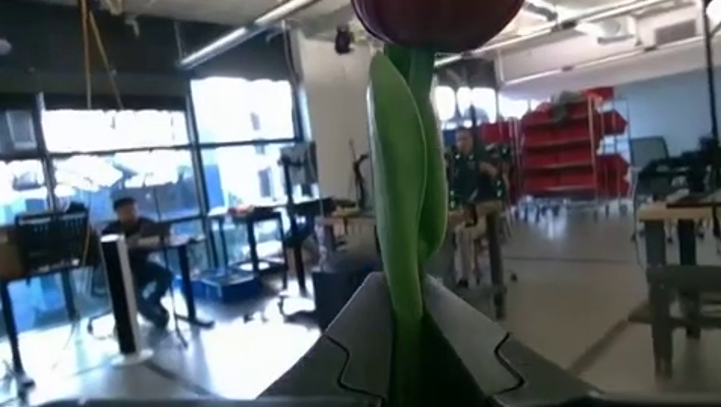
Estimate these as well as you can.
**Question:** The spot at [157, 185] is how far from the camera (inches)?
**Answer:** about 179.1 inches

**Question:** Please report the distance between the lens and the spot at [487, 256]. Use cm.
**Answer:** about 350.3 centimetres

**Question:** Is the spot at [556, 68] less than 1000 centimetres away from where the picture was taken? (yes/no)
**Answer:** yes

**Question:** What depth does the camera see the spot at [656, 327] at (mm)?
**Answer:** about 2284 millimetres

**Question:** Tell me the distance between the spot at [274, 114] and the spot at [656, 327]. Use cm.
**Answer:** about 396.8 centimetres

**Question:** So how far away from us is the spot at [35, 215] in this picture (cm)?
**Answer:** about 316.0 centimetres

